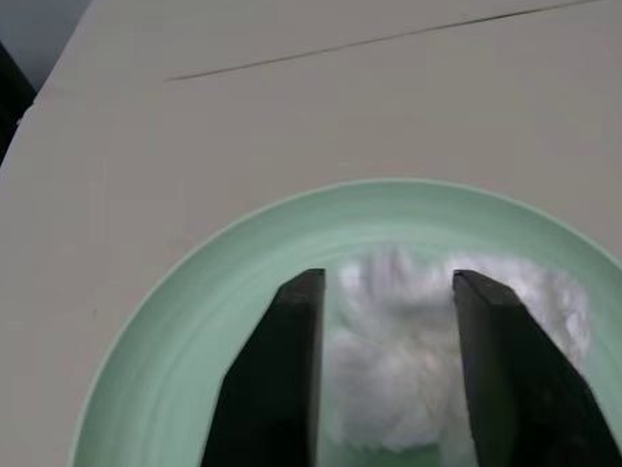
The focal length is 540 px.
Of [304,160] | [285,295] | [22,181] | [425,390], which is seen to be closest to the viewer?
[285,295]

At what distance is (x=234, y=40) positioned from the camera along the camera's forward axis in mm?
401

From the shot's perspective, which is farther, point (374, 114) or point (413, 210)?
point (374, 114)

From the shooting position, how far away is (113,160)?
0.335 metres

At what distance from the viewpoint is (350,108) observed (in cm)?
31.4

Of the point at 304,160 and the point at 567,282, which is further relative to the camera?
the point at 304,160

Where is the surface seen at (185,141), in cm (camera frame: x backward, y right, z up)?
(-33.0, -7.6, 5.6)

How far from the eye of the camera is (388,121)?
0.978ft

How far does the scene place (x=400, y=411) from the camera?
171mm

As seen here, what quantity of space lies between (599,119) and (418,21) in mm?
151

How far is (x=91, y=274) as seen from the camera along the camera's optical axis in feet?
0.900

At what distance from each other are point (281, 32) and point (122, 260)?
21.4 cm

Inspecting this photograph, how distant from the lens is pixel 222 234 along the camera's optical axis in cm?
22.5

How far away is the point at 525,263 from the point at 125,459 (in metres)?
0.154

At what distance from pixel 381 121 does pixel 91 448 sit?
212mm

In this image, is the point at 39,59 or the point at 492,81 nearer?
the point at 492,81

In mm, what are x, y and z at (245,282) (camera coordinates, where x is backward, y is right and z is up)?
(-224, -26, -20)

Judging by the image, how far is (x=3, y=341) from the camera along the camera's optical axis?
0.259 metres

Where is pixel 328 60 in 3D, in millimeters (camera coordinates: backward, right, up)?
(-353, 12, 114)

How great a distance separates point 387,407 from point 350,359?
25 mm

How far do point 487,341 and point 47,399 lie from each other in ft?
0.661

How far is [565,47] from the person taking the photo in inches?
11.97

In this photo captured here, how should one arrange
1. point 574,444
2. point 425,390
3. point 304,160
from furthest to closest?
point 304,160 → point 425,390 → point 574,444
